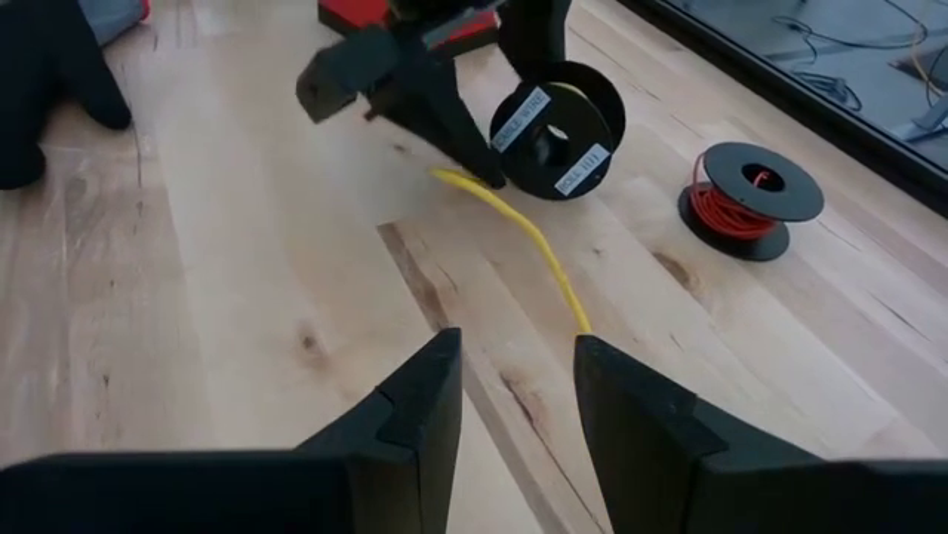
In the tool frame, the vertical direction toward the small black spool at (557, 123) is up.
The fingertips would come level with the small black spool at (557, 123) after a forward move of 16.1 centimeters.
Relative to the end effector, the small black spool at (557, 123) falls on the right.
